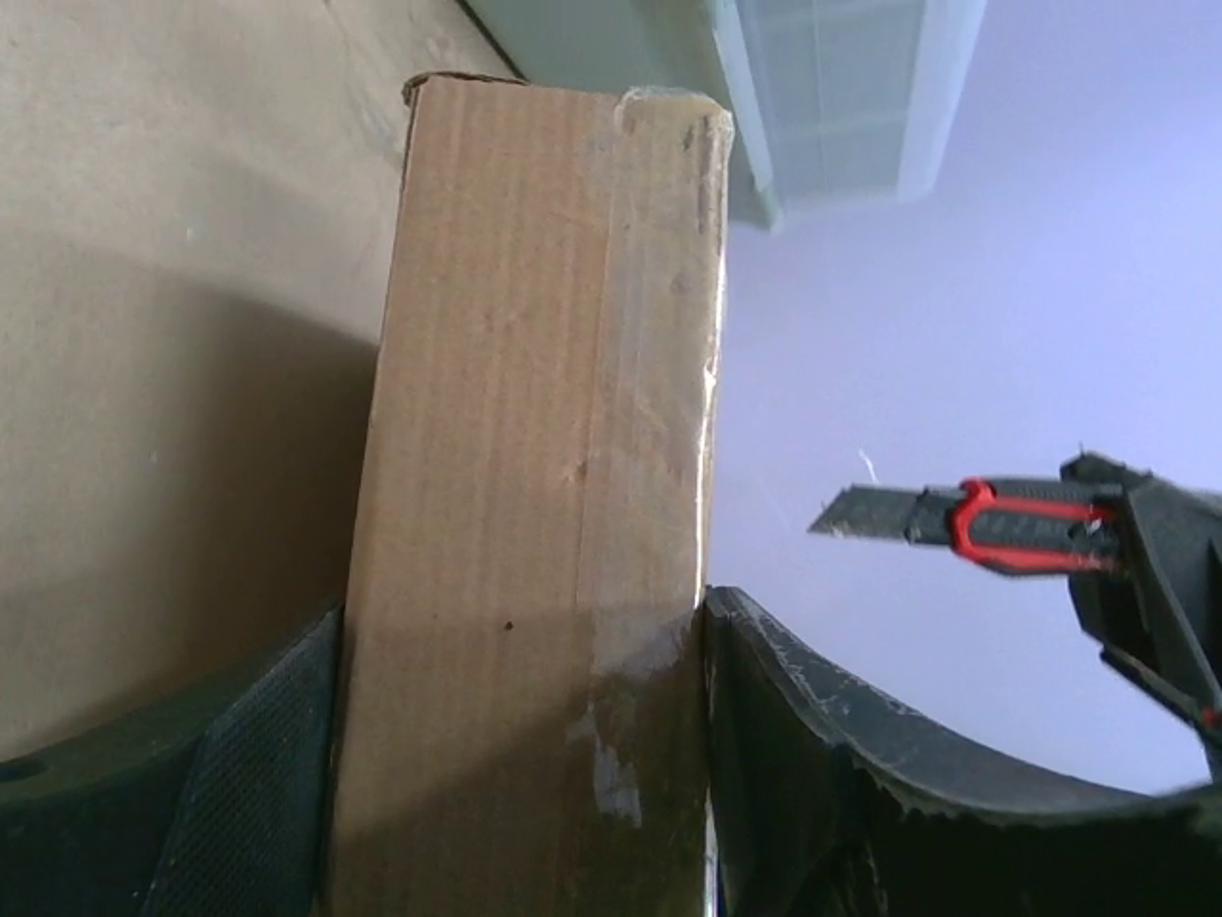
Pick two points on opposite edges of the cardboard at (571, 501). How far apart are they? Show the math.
Physical span ≈ 5.8 cm
Edge pixels: (361, 494), (705, 506)
Span in pixels = √((705 − 361)² + (506 − 494)²) = 344 px
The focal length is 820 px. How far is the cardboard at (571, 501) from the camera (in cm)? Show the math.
Depth = focal length × physical span ÷ span in pixels = 820 × 5.8 ÷ 344 = 13.8 cm
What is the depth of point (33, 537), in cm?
16.6
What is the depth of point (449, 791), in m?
0.127
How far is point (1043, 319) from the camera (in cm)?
70.1
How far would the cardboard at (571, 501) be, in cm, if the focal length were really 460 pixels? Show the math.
Depth = focal length × physical span ÷ span in pixels = 460 × 5.8 ÷ 344 = 7.8 cm
